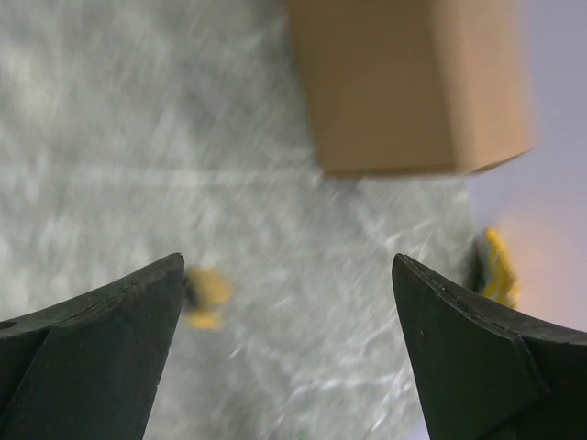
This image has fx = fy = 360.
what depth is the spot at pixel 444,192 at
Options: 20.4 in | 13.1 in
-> 20.4 in
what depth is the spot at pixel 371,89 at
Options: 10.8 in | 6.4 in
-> 10.8 in
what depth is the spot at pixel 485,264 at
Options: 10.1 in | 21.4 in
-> 21.4 in
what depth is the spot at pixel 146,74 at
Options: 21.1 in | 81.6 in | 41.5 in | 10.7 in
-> 10.7 in
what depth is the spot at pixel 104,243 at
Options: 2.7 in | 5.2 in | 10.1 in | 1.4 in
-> 10.1 in
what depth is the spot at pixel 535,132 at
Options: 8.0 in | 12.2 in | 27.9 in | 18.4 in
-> 18.4 in
